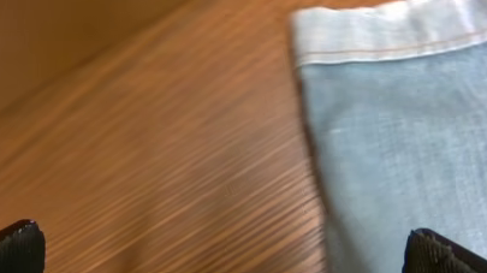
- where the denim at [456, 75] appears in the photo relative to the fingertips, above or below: above
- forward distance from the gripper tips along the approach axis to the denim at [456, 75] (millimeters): 134
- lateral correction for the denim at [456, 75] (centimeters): right by 13.0
